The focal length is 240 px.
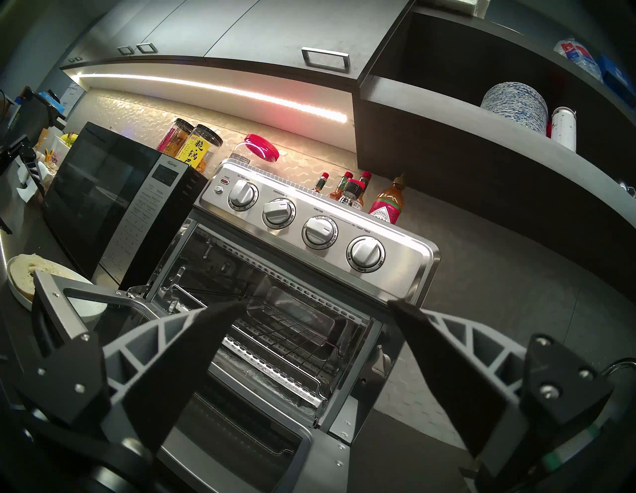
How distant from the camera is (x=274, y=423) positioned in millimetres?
287

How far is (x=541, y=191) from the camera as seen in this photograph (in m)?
0.44

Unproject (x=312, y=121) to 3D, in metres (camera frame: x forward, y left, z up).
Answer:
(0.705, 0.006, 0.357)

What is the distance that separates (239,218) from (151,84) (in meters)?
1.06

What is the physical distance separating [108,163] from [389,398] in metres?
0.90

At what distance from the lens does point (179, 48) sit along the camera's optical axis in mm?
634

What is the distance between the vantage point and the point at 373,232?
0.33 metres

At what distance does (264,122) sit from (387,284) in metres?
0.78

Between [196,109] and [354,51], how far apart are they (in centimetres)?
80.8

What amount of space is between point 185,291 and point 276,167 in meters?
0.57

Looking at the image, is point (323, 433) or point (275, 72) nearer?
point (323, 433)

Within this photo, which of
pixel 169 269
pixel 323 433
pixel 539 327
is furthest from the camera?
pixel 539 327

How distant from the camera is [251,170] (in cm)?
39.9

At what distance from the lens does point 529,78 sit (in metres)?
0.51

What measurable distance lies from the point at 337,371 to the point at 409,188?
60.0 centimetres

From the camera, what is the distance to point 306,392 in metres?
0.34

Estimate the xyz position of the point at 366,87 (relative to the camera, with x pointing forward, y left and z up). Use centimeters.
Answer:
(48.7, -10.9, 32.7)

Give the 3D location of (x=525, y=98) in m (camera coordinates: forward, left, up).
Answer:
(0.455, -0.494, 0.333)

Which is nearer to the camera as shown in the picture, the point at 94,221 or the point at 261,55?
the point at 94,221

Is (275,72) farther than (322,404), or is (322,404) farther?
(275,72)

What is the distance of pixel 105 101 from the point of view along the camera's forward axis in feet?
4.08

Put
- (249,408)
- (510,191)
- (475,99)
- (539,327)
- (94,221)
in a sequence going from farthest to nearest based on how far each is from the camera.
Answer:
(475,99), (539,327), (510,191), (94,221), (249,408)

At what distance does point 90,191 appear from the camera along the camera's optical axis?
1.541 ft
